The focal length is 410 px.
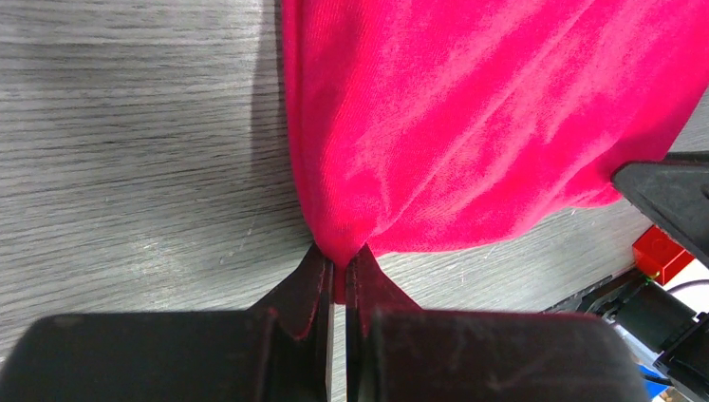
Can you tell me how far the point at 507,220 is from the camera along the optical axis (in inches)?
7.32

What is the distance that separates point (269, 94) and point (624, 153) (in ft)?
0.623

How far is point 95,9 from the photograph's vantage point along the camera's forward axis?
0.074m

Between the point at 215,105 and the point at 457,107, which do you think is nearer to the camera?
the point at 215,105

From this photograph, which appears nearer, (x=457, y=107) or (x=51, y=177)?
(x=51, y=177)

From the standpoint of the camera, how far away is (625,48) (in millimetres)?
167

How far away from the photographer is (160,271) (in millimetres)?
118

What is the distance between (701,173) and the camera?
188 millimetres

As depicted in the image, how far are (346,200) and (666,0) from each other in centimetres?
15.5

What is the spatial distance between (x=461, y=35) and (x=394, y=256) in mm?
98

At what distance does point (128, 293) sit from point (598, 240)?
1.139 feet

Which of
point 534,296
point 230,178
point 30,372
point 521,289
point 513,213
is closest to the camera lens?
point 30,372

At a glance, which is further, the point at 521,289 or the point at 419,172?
the point at 521,289

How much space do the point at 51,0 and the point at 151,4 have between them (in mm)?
16

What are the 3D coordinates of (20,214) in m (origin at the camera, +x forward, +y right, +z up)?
(0.088, -0.074, -0.003)

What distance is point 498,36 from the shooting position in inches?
4.90

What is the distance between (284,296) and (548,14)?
0.117 m

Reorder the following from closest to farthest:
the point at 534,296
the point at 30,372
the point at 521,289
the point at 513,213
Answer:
1. the point at 30,372
2. the point at 513,213
3. the point at 521,289
4. the point at 534,296

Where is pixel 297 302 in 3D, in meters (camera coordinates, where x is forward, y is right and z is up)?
(0.084, -0.012, -0.021)

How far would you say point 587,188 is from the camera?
214mm

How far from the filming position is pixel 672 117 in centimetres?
21.0

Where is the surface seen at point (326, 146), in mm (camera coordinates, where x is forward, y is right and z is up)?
(112, -8, 15)

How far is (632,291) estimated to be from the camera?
1.527ft
